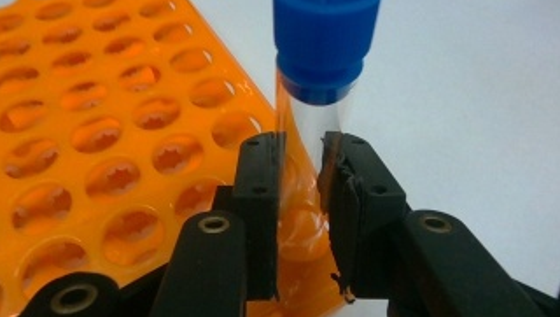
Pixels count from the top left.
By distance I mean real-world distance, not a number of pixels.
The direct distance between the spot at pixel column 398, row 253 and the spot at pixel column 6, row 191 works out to 12.0 centimetres.
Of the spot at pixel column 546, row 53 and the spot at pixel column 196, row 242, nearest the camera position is the spot at pixel column 196, row 242.
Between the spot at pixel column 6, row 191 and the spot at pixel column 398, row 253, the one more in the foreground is the spot at pixel column 398, row 253.
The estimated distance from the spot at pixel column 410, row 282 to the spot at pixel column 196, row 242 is 3.9 centimetres.
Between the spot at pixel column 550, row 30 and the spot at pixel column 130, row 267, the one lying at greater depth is the spot at pixel column 550, row 30.
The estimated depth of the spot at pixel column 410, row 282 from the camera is 7.0 centimetres.
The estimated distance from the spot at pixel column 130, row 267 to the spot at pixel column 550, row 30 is 30.0 centimetres.
